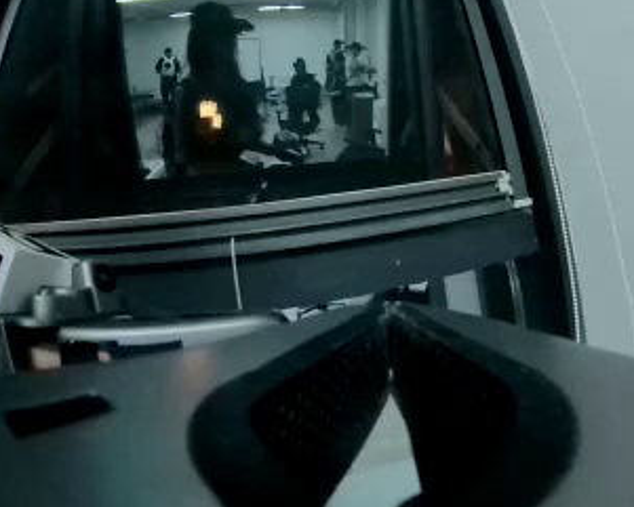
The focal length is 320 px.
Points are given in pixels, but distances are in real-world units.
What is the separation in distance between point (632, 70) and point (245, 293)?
0.546m

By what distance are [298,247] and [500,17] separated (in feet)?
1.575

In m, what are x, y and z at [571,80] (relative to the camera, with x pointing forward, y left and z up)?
(0.297, -0.345, 0.217)

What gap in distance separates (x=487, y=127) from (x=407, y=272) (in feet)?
0.833

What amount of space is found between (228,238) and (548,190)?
0.447m

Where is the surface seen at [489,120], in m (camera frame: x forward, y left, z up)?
(0.402, -0.260, 0.192)

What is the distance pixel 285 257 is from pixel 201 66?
0.306 m

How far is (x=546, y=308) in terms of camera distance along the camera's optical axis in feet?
1.459

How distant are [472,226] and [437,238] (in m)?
0.058

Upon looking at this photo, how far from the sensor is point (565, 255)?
38.3cm

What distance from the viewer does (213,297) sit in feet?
1.359

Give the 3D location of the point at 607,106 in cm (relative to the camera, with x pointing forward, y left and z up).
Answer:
(25.9, -35.7, 16.0)

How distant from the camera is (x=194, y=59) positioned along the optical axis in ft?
1.360

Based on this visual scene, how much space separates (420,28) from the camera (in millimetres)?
419

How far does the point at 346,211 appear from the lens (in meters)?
0.404

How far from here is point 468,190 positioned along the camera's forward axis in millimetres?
405

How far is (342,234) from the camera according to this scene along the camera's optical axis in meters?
0.407

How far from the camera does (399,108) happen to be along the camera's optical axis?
435mm
